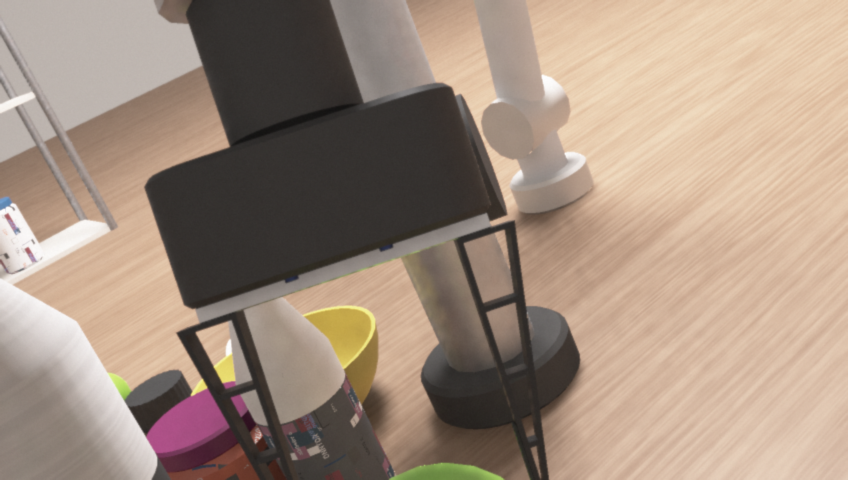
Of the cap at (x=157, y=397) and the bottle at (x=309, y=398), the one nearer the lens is the bottle.
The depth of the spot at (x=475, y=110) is 1565 mm.
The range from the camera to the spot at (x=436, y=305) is 652 mm.
